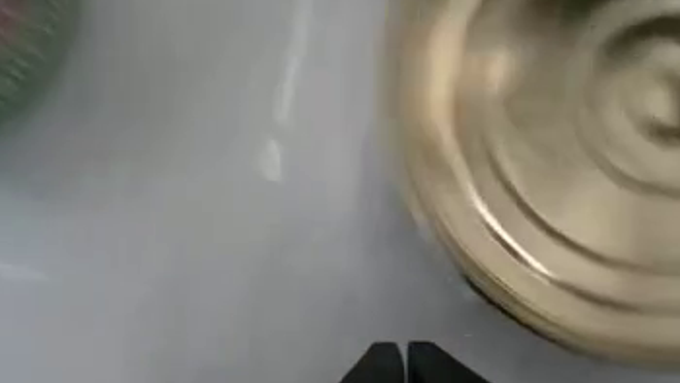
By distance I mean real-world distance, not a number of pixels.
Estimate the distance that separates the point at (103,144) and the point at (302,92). 4.7 centimeters
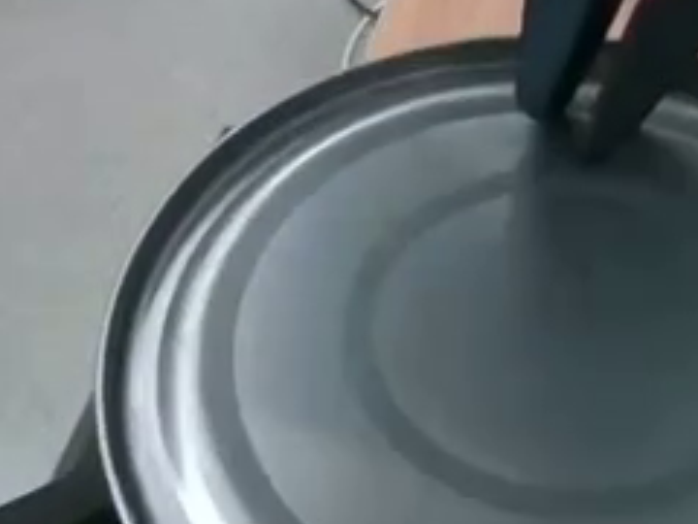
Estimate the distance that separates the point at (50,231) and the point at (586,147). 130.2 centimeters
